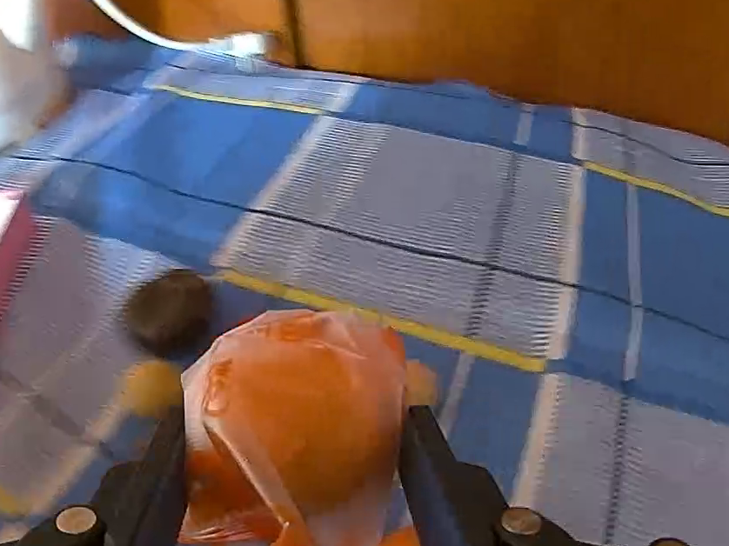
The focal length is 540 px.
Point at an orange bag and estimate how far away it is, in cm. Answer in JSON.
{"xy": [296, 403], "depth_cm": 9.8}
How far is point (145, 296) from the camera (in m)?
0.24
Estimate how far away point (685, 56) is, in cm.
28.9
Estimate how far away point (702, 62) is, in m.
0.28
